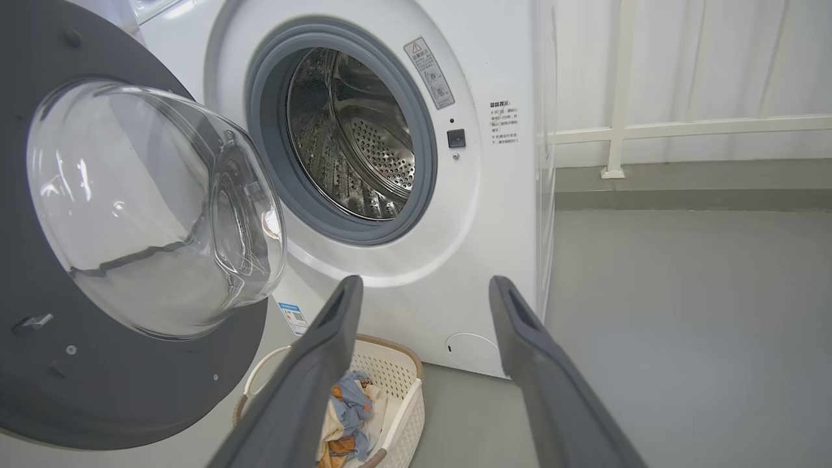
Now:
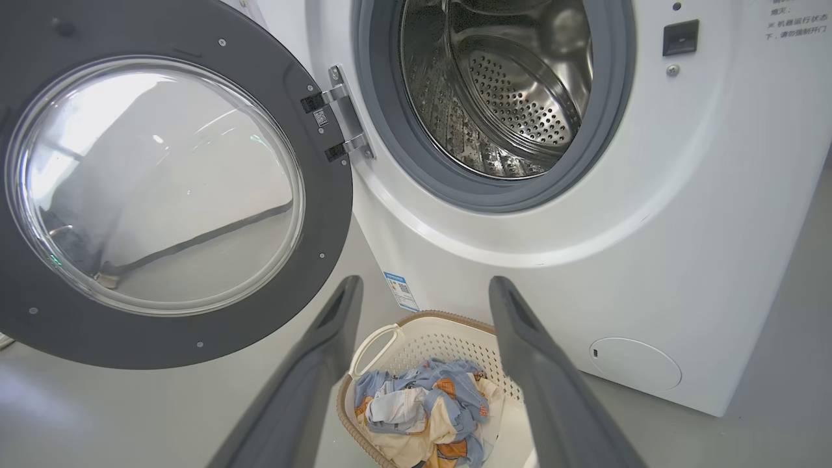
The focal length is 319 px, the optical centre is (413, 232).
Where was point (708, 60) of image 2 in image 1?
[472, 152]
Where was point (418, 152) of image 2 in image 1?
[305, 198]
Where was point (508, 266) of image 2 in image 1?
[379, 286]
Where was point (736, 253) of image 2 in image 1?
[506, 265]
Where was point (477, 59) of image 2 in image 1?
[357, 123]
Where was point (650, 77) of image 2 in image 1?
[445, 159]
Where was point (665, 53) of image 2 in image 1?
[450, 146]
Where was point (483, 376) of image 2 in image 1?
[369, 382]
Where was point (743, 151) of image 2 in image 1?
[495, 204]
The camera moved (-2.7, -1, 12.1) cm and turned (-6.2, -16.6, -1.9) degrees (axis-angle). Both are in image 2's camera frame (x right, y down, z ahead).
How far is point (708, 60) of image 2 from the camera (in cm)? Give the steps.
Match in image 1: (472, 152)
Lens distortion: too large to triangulate
Estimated depth ≈ 20.6 cm
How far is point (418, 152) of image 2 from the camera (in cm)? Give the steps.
Match in image 1: (305, 198)
Lens distortion: small
Without the rotation = (305, 198) rotated by (6.2, 16.6, 1.9) degrees = (402, 163)
Disparity in x = 402 - 418 = -16 px
Pixels from centre = 402 - 413 = -11 px
Depth = (focal length · move right - pixels from centre · move ahead) / disparity = (319 · (-2.7) - (-11) · 12.1) / (-16) = (-861.3 - (-133.1)) / (-16) = -728.2 / (-16) = 45.5 cm
